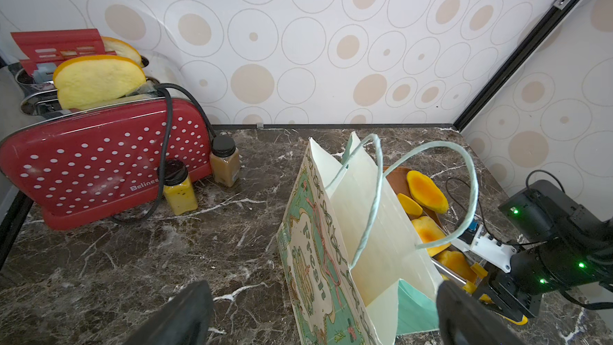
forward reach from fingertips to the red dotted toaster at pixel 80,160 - 22.4 centimetres
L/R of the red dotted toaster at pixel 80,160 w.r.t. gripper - left
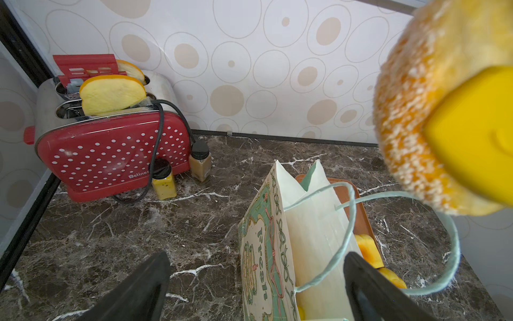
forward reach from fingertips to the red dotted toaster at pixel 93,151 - 23.1 centimetres
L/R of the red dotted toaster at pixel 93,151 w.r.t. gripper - left
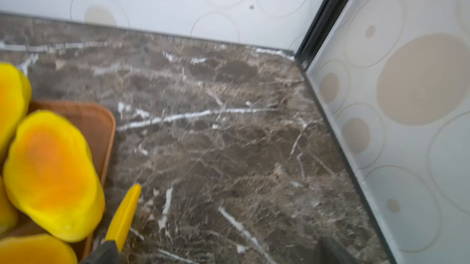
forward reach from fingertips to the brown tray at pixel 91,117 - 16.1 centimetres
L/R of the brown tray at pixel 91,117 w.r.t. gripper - left
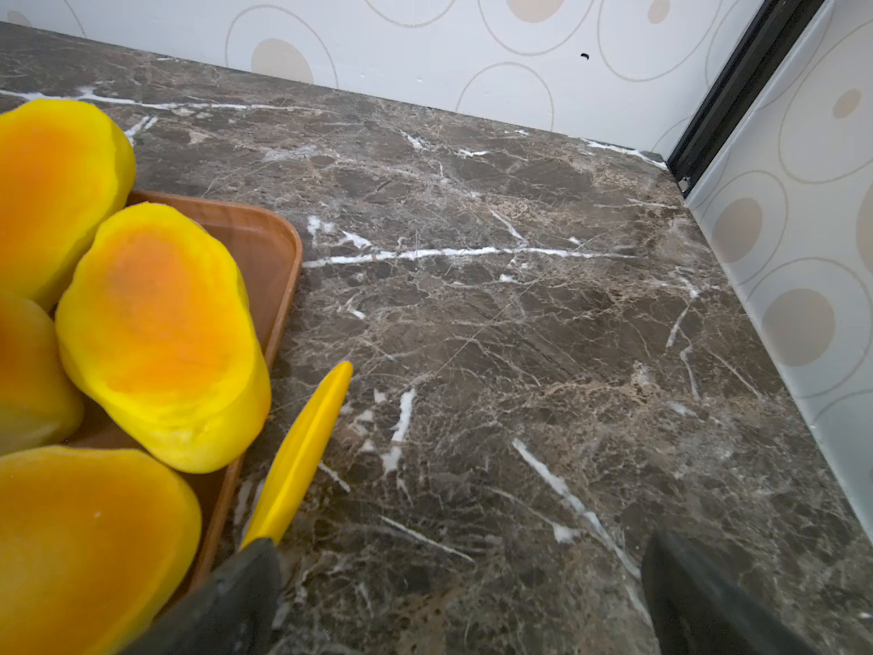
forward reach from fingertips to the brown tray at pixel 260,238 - 15.7 centimetres
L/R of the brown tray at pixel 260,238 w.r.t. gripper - left
